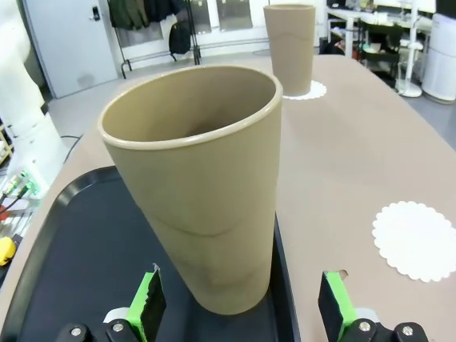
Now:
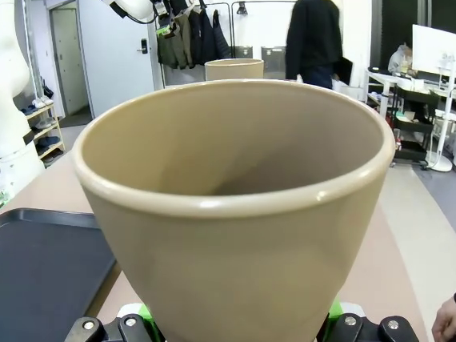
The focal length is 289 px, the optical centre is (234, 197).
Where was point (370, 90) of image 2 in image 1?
[332, 26]
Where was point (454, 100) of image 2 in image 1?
[417, 30]
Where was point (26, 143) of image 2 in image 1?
[44, 114]
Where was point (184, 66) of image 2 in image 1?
[139, 25]
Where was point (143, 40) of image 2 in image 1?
[94, 7]
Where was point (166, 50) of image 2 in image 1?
[119, 12]
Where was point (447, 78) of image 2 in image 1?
[409, 10]
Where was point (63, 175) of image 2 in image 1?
hidden
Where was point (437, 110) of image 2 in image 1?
[401, 41]
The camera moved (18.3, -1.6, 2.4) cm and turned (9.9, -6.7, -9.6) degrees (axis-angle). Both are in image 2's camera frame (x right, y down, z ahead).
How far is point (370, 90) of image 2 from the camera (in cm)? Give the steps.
Same point in image 1: (332, 26)
Lens distortion: too large to triangulate
Estimated depth ≈ 282.6 cm
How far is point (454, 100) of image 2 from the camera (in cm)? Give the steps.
Same point in image 1: (417, 30)
Lens distortion: too large to triangulate
Estimated depth ≈ 224.3 cm
